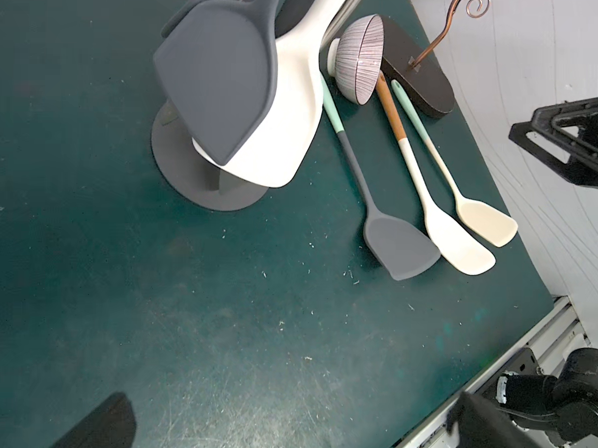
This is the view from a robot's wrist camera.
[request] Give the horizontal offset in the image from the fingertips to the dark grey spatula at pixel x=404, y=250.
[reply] 13.8 centimetres to the right
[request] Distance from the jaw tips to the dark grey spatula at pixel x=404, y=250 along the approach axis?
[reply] around 29.8 centimetres
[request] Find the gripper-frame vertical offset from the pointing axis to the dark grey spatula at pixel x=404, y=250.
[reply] 12.7 centimetres down
